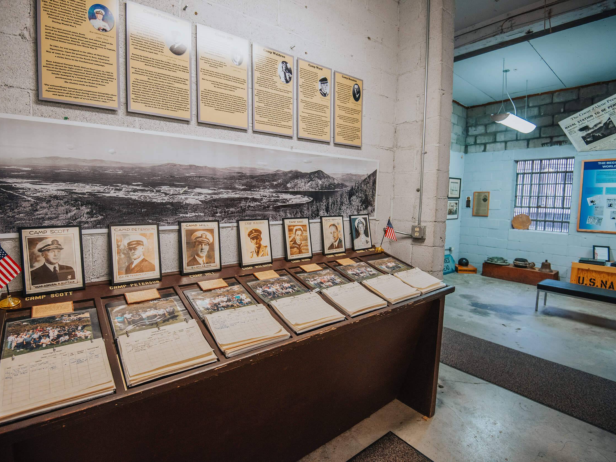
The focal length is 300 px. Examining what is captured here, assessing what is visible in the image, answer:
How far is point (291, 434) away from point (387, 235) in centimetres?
153

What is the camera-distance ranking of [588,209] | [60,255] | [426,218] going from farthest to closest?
[588,209]
[426,218]
[60,255]

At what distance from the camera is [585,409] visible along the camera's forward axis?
224cm

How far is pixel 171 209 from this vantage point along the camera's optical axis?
1.56 m

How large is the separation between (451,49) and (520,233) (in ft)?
15.9

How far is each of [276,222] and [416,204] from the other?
135 cm

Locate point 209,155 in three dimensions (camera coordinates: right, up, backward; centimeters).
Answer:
(-55, 42, -166)

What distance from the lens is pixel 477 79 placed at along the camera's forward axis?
5038 millimetres

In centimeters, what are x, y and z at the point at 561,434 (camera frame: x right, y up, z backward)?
(163, -131, -198)

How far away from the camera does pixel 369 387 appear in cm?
196

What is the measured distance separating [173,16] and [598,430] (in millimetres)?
3579

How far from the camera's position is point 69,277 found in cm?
127

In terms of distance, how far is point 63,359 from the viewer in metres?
0.91

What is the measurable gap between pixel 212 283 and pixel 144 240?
39 cm

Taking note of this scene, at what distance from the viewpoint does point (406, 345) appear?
205 cm

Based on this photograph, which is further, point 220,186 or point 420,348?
point 420,348

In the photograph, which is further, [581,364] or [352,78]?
[581,364]

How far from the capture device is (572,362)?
2.95 m

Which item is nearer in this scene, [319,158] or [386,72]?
[319,158]

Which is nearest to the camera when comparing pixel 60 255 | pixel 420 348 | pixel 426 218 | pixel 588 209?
pixel 60 255

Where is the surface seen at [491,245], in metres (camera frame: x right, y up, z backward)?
(3.85, -0.30, -6.43)

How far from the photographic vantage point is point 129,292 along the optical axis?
131cm

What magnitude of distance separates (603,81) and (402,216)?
201 inches
